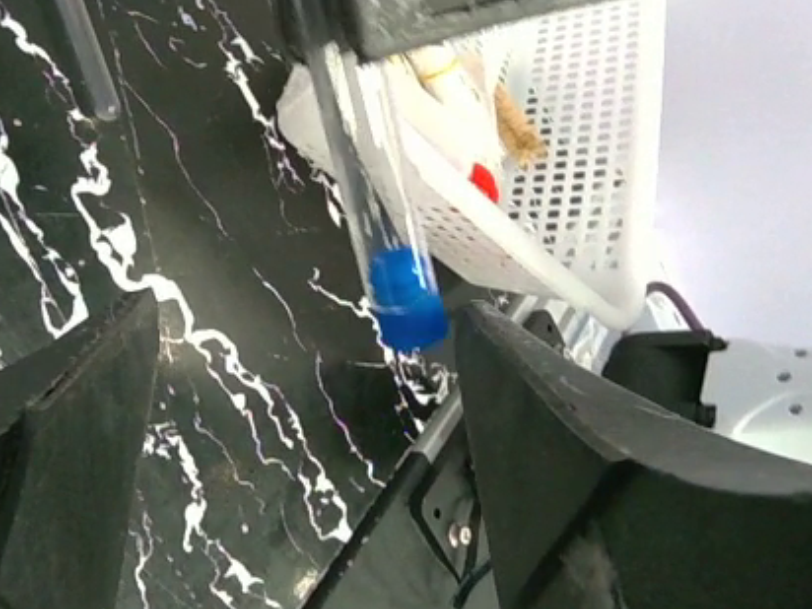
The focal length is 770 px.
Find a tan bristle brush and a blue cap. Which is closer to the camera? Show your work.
Tan bristle brush: pixel (525, 144), depth ≈ 54.9 cm
Blue cap: pixel (410, 316), depth ≈ 12.2 cm
Comparison: 12.2 < 54.9
Answer: blue cap
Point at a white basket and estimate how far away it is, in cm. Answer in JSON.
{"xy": [568, 237], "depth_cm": 51.2}
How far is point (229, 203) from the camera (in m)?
0.398
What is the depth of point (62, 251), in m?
0.331
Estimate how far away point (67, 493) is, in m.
0.097
